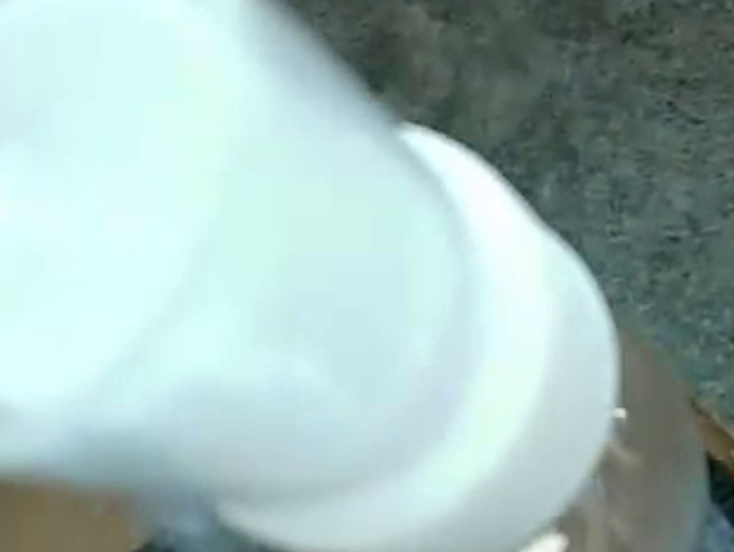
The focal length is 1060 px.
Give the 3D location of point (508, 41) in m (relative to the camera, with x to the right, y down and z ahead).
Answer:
(0.031, -0.052, 0.238)

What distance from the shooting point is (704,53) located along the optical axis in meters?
0.229

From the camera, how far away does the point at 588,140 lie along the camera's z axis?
222 millimetres

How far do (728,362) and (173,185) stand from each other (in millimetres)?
160

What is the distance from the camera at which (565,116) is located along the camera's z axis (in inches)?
8.88

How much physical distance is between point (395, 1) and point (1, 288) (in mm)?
205

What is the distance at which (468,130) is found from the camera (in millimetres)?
227

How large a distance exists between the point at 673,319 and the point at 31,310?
0.162 m

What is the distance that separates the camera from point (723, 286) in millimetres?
201

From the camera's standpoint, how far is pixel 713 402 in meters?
0.189

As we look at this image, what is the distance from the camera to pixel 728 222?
20.7 cm

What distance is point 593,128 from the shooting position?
0.223 m

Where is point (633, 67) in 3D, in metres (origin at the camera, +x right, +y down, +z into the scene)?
(0.057, -0.044, 0.230)

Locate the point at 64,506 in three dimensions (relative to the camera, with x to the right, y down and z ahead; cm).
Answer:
(-5.5, 4.2, 19.2)

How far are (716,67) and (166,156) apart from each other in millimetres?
196

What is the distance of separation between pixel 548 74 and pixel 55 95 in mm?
188

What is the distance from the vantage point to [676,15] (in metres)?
0.235
